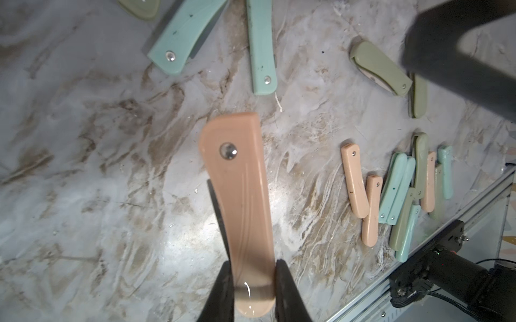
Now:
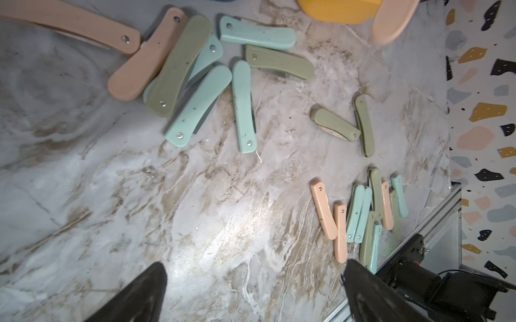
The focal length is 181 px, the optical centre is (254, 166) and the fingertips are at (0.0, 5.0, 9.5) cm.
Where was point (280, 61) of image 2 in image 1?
out of view
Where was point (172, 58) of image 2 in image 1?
out of view
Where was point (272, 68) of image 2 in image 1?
out of view
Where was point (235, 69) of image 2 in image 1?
out of view
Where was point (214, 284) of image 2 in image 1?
[216, 260]
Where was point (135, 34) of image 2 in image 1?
out of view
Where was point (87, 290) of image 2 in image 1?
[55, 257]
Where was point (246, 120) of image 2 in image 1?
[264, 45]
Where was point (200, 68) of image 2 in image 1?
out of view
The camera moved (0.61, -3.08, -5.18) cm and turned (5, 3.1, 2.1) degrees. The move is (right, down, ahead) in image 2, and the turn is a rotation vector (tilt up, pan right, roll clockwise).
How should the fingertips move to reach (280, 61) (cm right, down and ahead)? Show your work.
In image 1: out of view, so can't triangulate
Depth by eye ≈ 21.9 cm
Right of the camera ≈ 3.1 cm
Down from the camera ≈ -12.0 cm
From the fingertips = (right, down, depth) − fingertips = (3.1, -12.0, 21.9) − (0.0, 5.0, 9.5) = (3.1, -17.0, 12.4) cm
If I closed now, would that point be between the fingertips? no
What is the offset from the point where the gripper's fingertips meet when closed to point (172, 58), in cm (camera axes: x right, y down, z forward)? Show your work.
In image 1: out of view, so can't triangulate
Depth by eye ≈ 16.4 cm
Right of the camera ≈ -7.5 cm
Down from the camera ≈ -9.2 cm
From the fingertips = (right, down, depth) − fingertips = (-7.5, -9.2, 16.4) − (0.0, 5.0, 9.5) = (-7.5, -14.2, 6.9) cm
If I closed now, would that point be between the fingertips? no
